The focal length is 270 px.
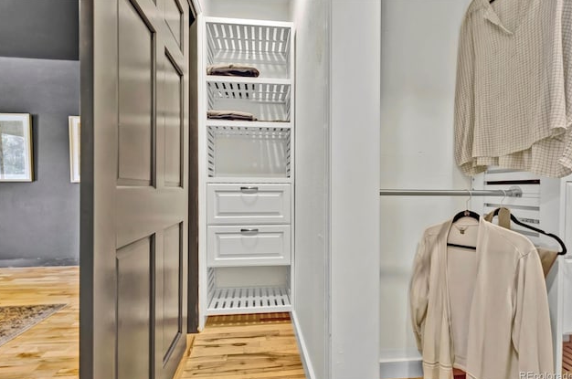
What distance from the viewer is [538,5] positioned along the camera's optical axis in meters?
0.94

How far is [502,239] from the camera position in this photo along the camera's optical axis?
1018 millimetres

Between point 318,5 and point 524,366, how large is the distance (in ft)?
5.04

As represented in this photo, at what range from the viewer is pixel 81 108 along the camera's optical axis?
1.91 feet

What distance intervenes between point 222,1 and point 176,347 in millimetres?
2321

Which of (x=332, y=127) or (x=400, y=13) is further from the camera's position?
(x=400, y=13)

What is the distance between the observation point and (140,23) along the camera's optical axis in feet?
2.74

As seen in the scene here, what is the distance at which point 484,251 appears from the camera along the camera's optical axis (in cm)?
105

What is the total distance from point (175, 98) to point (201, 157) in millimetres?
472

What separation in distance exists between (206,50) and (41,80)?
9.53 ft

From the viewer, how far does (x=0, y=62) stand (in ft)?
10.4

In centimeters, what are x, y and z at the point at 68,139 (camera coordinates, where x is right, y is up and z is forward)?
(-267, 61, 326)

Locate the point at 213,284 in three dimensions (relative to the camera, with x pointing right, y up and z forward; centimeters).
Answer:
(-55, -72, 202)

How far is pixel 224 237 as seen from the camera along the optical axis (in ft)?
5.73

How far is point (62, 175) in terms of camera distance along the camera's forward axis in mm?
3256

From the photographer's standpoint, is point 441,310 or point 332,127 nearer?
point 332,127

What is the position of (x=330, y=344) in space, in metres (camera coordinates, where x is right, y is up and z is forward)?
(0.15, -0.53, 0.91)

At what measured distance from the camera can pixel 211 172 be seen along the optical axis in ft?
6.39

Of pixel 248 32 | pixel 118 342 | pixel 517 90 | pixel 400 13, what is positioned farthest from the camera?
pixel 248 32

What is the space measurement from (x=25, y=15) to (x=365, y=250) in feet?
11.5

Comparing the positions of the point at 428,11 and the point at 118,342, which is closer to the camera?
the point at 118,342

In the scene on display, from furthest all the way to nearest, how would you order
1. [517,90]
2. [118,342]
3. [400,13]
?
[400,13] > [517,90] > [118,342]

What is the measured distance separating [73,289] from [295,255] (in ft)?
7.39
